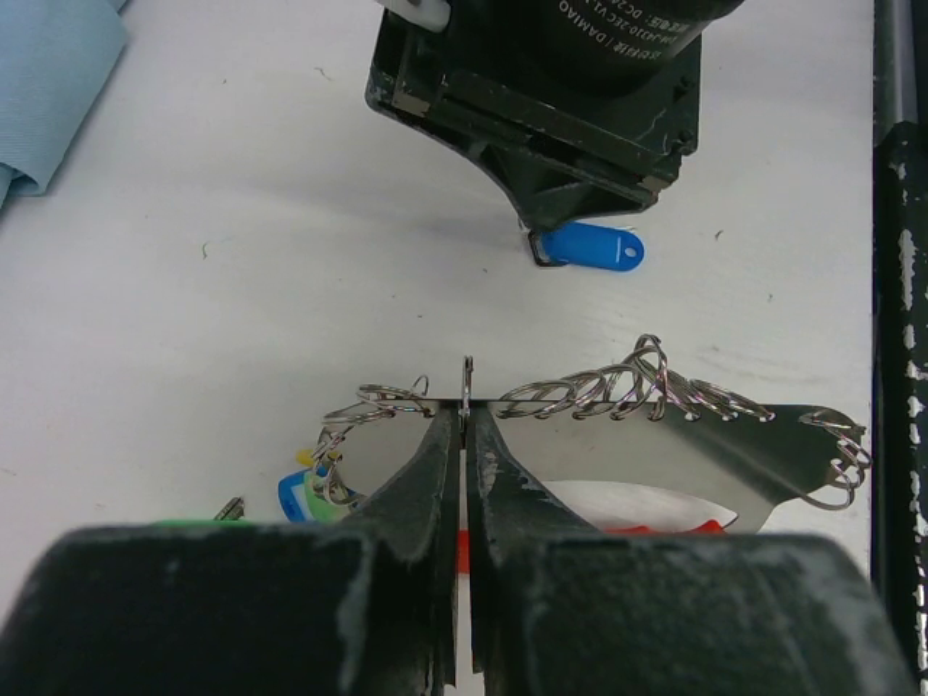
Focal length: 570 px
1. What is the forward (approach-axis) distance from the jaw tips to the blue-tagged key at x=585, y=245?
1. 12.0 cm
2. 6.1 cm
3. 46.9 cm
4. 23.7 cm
1.
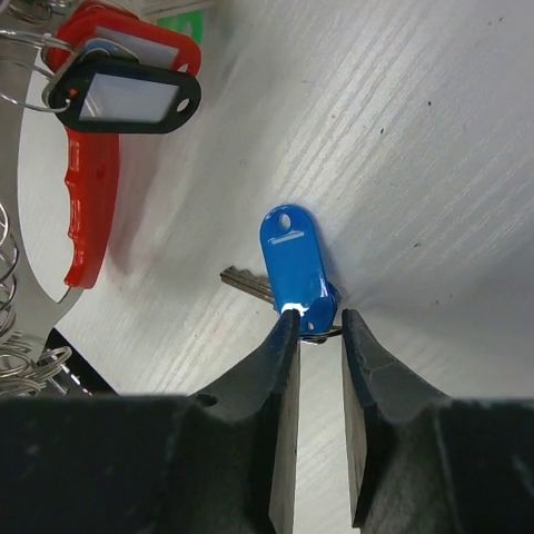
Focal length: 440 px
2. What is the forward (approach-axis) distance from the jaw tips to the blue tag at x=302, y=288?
1.0 cm
